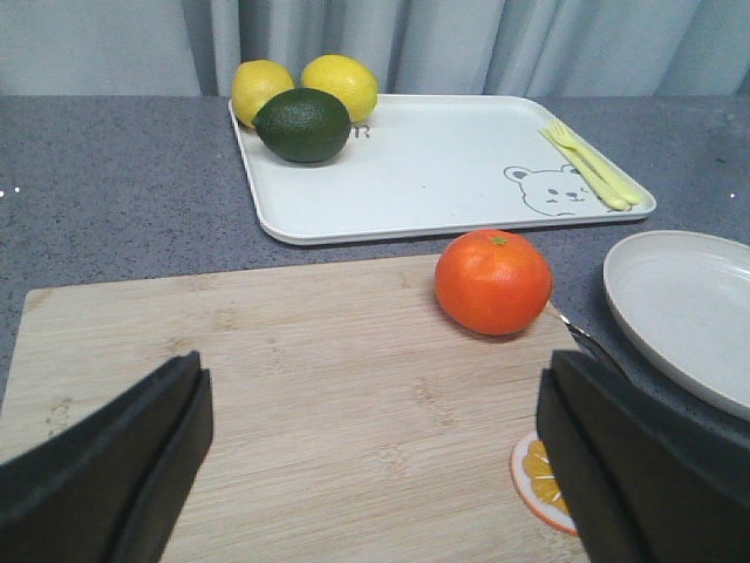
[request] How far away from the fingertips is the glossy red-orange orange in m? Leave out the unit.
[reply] 0.233
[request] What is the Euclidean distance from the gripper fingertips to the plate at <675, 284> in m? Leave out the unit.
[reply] 0.424
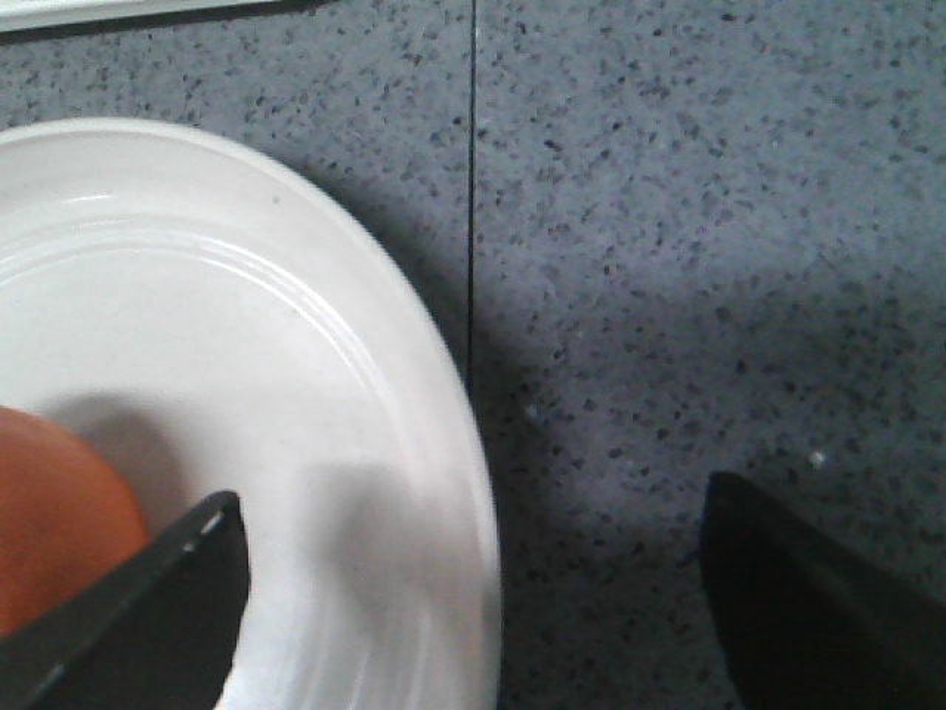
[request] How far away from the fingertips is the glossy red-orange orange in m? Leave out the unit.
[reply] 0.076
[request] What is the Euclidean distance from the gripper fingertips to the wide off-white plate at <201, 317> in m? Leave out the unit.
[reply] 0.089
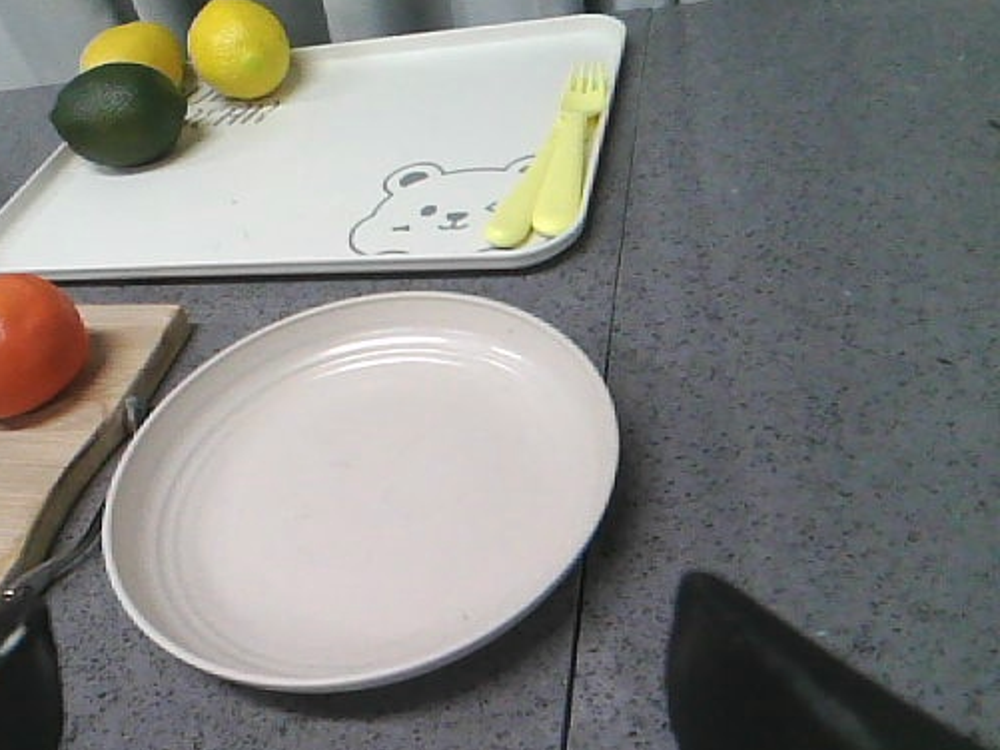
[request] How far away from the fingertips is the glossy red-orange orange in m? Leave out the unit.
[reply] 0.367
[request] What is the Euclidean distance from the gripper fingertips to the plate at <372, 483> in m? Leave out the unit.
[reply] 0.271
